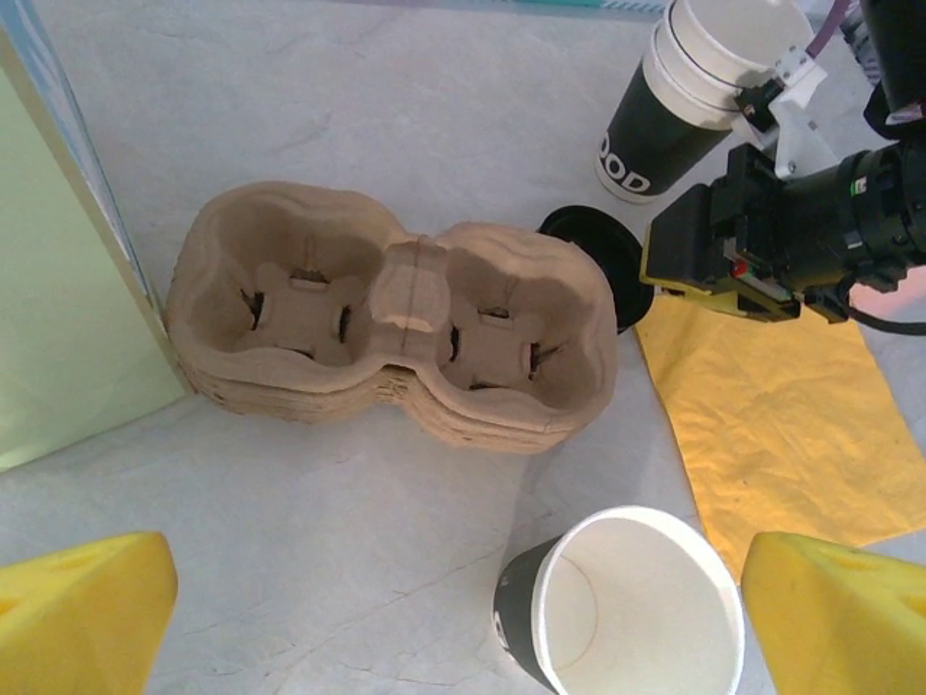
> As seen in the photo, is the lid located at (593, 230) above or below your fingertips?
above
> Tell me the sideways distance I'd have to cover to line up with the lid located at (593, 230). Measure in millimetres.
right 95 millimetres
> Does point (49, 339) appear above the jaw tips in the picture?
yes
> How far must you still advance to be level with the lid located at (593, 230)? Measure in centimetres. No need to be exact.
32 centimetres
